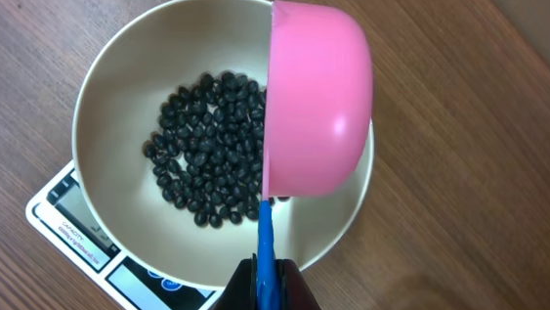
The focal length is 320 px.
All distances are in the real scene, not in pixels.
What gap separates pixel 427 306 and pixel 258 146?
231 millimetres

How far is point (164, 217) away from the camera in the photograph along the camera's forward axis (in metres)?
0.211

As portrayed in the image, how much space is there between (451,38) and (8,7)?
1.365 ft

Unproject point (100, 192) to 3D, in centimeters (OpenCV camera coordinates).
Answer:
(-9.4, 2.0, 16.7)

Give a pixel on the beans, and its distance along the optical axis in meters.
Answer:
(203, 150), 0.226 meters

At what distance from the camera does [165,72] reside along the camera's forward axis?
0.702 ft

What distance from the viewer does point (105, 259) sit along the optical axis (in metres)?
0.232

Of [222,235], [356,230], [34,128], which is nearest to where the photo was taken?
[222,235]

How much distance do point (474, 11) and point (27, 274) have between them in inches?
19.45

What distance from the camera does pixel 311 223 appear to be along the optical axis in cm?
21.2

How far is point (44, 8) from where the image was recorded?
0.257 meters

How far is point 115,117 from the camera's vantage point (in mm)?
190

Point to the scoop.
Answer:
[316,101]

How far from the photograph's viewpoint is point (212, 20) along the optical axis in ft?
0.646

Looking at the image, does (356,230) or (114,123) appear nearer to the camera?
(114,123)

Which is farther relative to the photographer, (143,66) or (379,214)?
(379,214)

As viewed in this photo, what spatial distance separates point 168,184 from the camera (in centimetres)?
22.0

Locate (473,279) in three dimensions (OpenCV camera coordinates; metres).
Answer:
(0.199, 0.125, 0.318)

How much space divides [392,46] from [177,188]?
0.832 feet

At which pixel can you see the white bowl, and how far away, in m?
(116,81), 0.182 m
